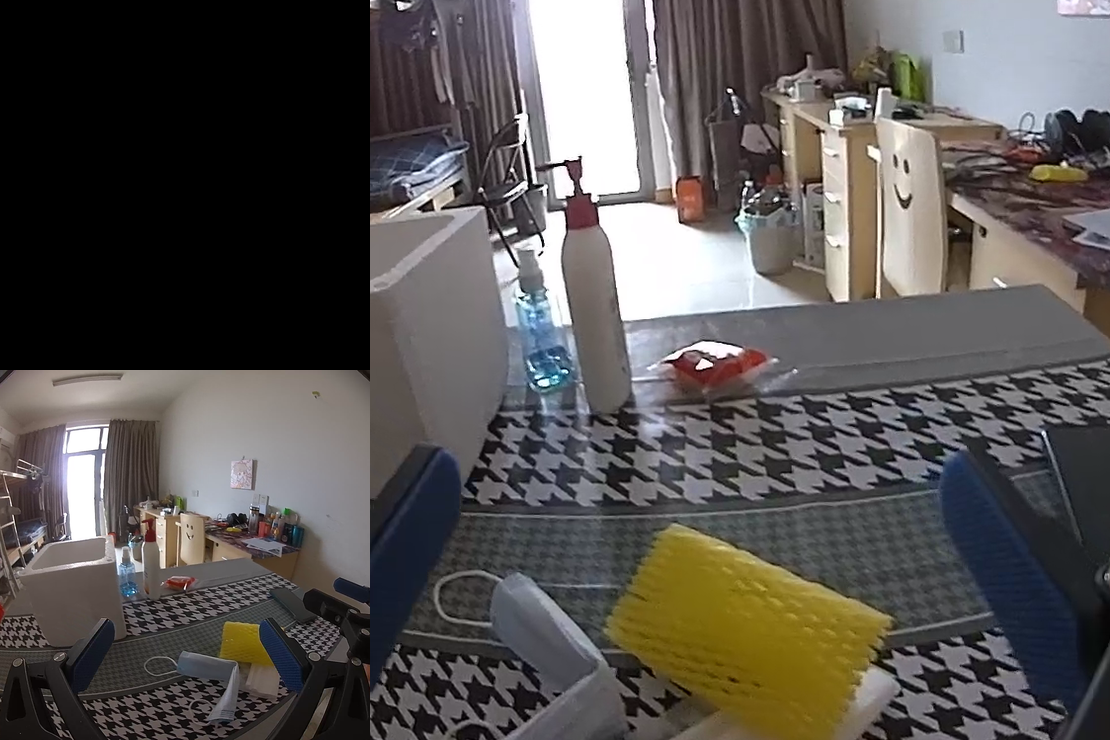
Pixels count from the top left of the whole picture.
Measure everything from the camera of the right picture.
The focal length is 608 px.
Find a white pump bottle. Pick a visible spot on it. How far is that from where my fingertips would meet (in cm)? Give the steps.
Where the fingertips would meet: pixel (704, 447), depth: about 12.9 cm
White pump bottle: pixel (597, 316), depth: about 44.1 cm
Ahead = object depth - fingertip depth = 44.1 - 12.9 = 31.2 cm
Right of the fingertips: about -7.6 cm
Down from the fingertips: about -1.1 cm
Straight-line distance = sqrt(ahead^2 + right^2 + down^2) = sqrt(31.2^2 + (-7.6)^2 + (-1.1)^2) = 32.1 cm
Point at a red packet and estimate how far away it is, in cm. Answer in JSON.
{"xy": [714, 366], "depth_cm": 47.9}
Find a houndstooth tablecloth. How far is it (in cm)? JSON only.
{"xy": [848, 439], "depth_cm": 41.1}
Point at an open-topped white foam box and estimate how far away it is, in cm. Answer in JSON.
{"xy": [373, 345], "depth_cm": 32.0}
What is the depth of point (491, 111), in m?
3.645
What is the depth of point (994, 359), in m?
0.486
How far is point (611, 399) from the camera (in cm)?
46.4
